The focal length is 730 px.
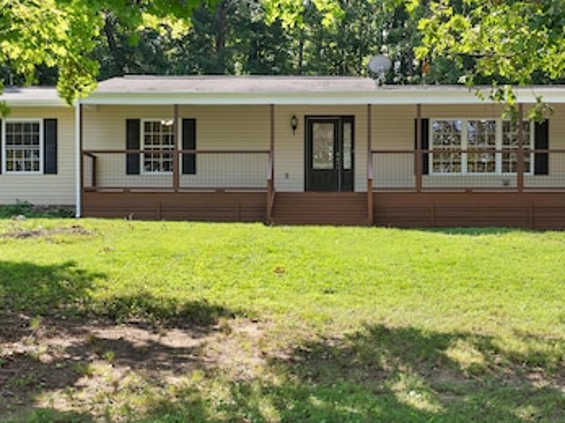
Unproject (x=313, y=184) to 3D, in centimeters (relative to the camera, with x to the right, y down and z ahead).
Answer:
(75, -66, 1775)

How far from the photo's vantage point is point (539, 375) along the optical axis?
553 cm

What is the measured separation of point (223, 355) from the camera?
239 inches

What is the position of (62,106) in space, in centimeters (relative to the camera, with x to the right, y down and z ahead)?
(-526, -252, 1747)

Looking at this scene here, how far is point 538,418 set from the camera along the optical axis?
15.0 feet

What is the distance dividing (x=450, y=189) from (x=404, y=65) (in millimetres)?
19465

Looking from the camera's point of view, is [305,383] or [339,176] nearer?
[305,383]

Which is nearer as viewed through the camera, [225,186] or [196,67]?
[225,186]

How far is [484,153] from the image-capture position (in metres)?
17.4

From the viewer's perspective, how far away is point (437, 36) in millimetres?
8878

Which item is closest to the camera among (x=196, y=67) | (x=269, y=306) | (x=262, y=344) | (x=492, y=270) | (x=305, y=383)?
(x=305, y=383)

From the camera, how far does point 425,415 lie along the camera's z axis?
461 cm

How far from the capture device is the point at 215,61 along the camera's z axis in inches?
1337

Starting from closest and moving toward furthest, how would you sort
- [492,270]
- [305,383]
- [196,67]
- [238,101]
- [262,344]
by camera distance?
[305,383] → [262,344] → [492,270] → [238,101] → [196,67]

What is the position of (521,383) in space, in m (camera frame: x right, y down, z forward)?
(1.72, 1.23, 5.33)

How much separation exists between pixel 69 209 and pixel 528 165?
11.0 meters

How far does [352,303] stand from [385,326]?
100 centimetres

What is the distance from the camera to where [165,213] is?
1613cm

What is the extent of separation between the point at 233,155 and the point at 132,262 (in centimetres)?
817

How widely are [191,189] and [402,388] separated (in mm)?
12206

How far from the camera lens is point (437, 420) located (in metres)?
4.50

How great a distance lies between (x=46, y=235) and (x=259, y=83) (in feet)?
26.0

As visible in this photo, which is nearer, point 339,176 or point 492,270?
point 492,270
